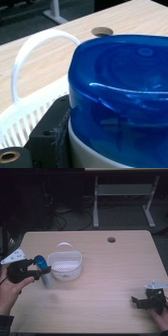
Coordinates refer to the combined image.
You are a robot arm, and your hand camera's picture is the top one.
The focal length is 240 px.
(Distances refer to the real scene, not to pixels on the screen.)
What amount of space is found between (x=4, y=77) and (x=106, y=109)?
0.39m

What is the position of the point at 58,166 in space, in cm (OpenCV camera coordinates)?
(-0.7, 2.5, 7.5)

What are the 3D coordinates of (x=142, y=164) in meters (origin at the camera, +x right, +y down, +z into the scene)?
(0.017, 0.023, 0.067)

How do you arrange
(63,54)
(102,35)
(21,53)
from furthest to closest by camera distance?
(102,35) > (63,54) > (21,53)

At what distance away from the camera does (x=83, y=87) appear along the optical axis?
70 millimetres

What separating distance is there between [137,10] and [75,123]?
631 millimetres

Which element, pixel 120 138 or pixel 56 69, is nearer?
pixel 120 138

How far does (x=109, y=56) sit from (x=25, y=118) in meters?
0.19

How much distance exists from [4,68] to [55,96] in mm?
218

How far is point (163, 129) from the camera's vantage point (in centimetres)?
6.3

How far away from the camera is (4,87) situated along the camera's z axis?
0.41 m

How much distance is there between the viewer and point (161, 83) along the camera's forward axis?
0.223 feet

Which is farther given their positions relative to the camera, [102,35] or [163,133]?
[102,35]

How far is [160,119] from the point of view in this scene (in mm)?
63

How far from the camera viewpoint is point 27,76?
1.431ft

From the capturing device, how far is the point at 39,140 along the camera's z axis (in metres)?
0.07

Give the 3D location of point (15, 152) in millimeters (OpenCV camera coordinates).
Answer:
(-19, 19, 71)

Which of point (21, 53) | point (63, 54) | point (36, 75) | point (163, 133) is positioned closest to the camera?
point (163, 133)

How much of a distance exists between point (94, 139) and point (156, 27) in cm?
56.0

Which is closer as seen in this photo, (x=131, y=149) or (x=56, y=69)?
(x=131, y=149)

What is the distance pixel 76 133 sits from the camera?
7.5cm

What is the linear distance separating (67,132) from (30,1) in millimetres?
2383

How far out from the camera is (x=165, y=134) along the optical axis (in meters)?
0.06
